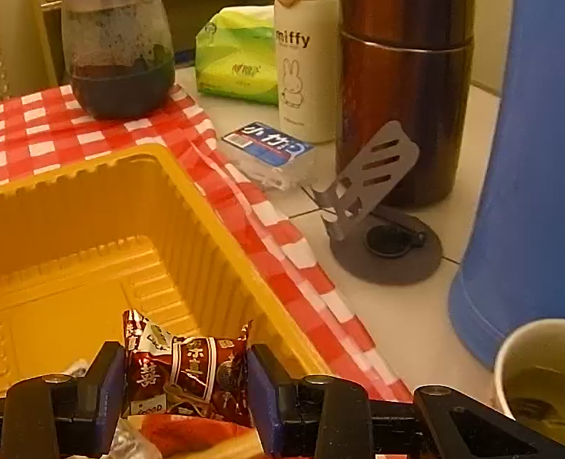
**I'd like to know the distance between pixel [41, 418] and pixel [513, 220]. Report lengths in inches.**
10.5

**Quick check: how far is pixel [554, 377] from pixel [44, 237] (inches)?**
14.2

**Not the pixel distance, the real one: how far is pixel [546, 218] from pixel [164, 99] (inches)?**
18.2

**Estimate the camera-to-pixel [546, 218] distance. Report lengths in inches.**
10.2

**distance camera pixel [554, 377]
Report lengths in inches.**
10.4

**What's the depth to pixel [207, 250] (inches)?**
12.7

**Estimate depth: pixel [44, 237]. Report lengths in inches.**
14.9

